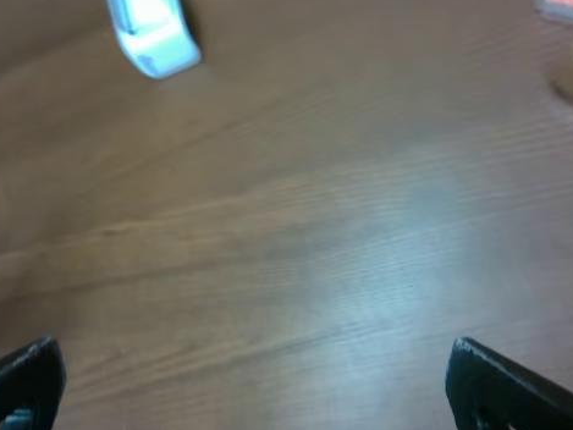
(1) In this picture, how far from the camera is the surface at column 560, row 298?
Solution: The surface at column 560, row 298 sits about 13.2 in away.
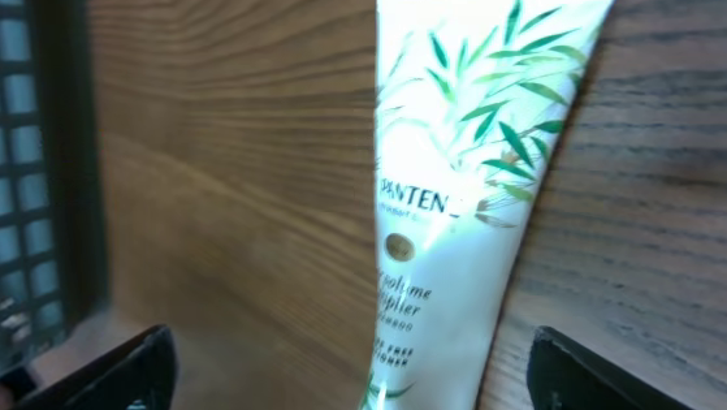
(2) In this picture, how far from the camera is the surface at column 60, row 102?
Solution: The surface at column 60, row 102 sits about 12.6 in away.
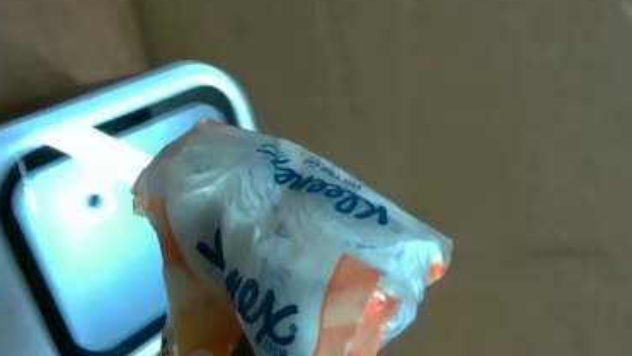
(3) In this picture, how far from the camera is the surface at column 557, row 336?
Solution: The surface at column 557, row 336 sits about 10.4 in away.
